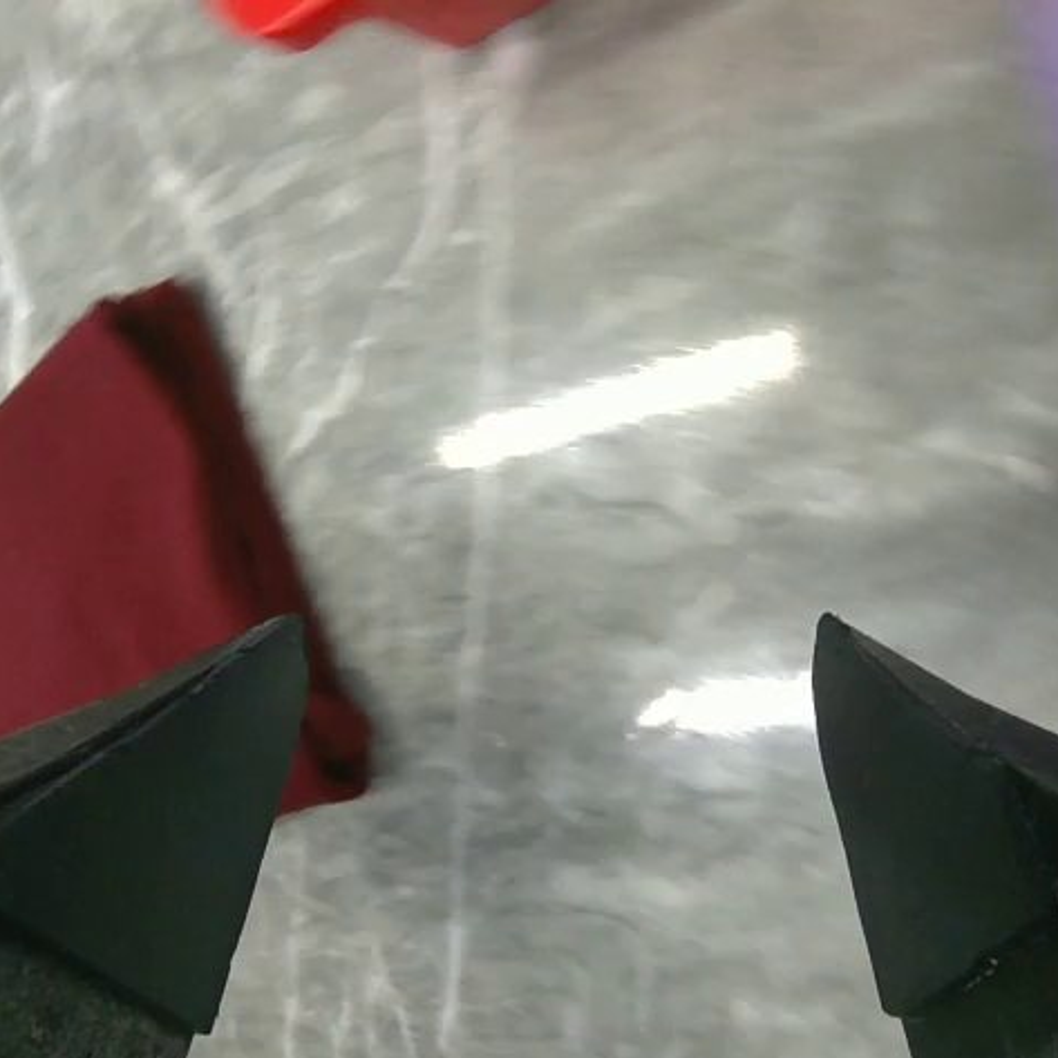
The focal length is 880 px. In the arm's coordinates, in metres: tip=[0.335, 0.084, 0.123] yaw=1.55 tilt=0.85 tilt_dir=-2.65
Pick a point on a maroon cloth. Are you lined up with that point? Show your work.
Maroon cloth: at (92, 542)
Going straight down, the gripper lands at: (765, 541)
Error right in the image ≈ -0.264 m
Error up in the image ≈ -0.018 m
Image right, in the arm's axes = (cos(yaw), sin(yaw)) = (cos(1.55), sin(1.55)) = (0.021, 1.000)
Image up, in the arm's axes = (-sin(yaw), cos(yaw)) = (-1.000, 0.021)
Move = error right × image right + error up × image up = -0.264 × (0.021, 1.000) + (-0.018) × (-1.000, 0.021) = (0.012, -0.264) m
Goal = tip + move = (0.335, 0.084) + (0.012, -0.264) = (0.347, -0.180) m
Distance to move = √(0.012² + (-0.264)²) = 0.264 m
Lined up (within 0.02 m)? 0.264 ≥ 0.02, so no
